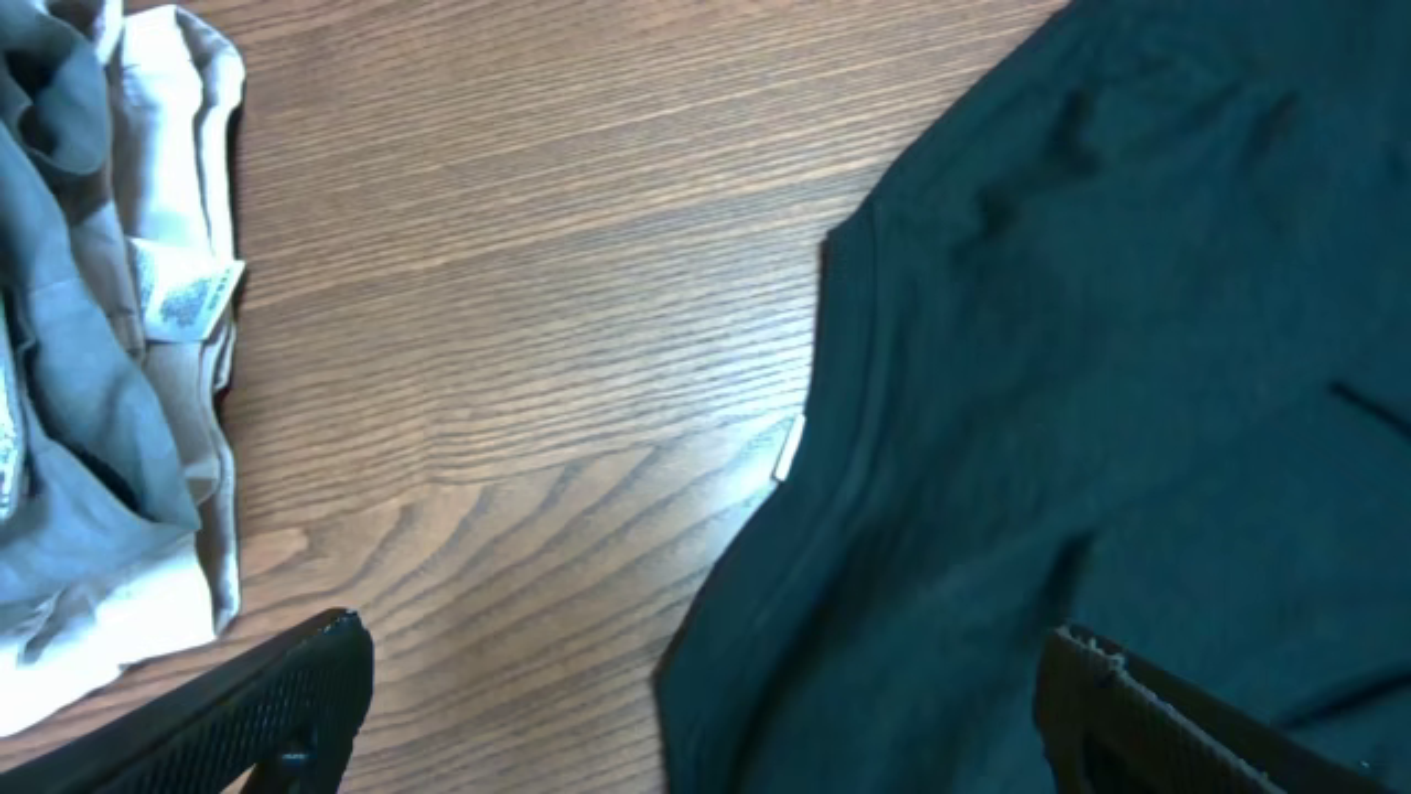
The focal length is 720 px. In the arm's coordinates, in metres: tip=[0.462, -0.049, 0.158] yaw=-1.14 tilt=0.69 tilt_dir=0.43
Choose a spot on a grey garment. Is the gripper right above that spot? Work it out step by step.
Grey garment: at (104, 503)
Spot straight below the gripper: (704, 603)
Offset right in the picture ~ -0.157 m
Offset up in the picture ~ 0.026 m
Picture right, in the arm's axes = (cos(yaw), sin(yaw)) = (cos(-1.14), sin(-1.14)) = (0.418, -0.909)
Picture up, in the arm's axes = (-sin(yaw), cos(yaw)) = (0.909, 0.418)
Move = offset right * picture right + offset up * picture up = -0.157 * (0.418, -0.909) + 0.026 * (0.909, 0.418) = (-0.042, 0.154) m
New position = tip + move = (0.462, -0.049) + (-0.042, 0.154) = (0.420, 0.105) m
Distance to move = sqrt((-0.042)**2 + 0.154**2) = 0.160 m
Lined up (within 0.02 m)? 0.160 >= 0.02, so no
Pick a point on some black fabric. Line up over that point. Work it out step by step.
Black fabric: at (1105, 451)
Spot straight below the gripper: (704, 603)
Offset right in the picture ~ 0.149 m
Offset up in the picture ~ 0.055 m
Picture right, in the arm's axes = (cos(yaw), sin(yaw)) = (cos(-1.14), sin(-1.14)) = (0.418, -0.909)
Picture up, in the arm's axes = (-sin(yaw), cos(yaw)) = (0.909, 0.418)
Move = offset right * picture right + offset up * picture up = 0.149 * (0.418, -0.909) + 0.055 * (0.909, 0.418) = (0.112, -0.112) m
New position = tip + move = (0.462, -0.049) + (0.112, -0.112) = (0.574, -0.161) m
Distance to move = sqrt(0.112**2 + (-0.112)**2) = 0.158 m
Lined up to begin with (within 0.02 m)? 0.158 >= 0.02, so no
